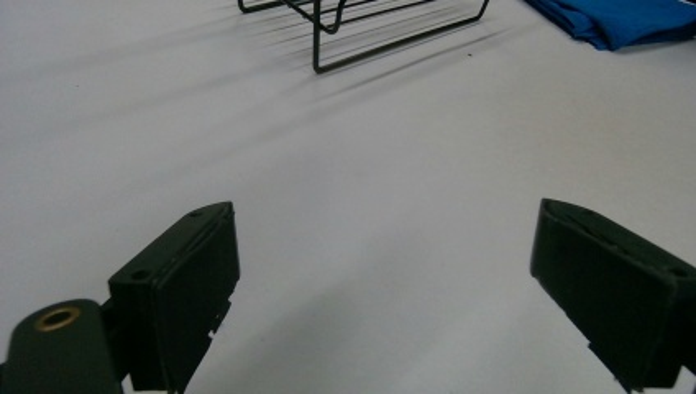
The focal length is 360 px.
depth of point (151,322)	6 centimeters
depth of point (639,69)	31 centimeters
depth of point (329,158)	20 centimeters
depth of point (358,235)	17 centimeters
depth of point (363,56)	27 centimeters
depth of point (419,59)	28 centimeters
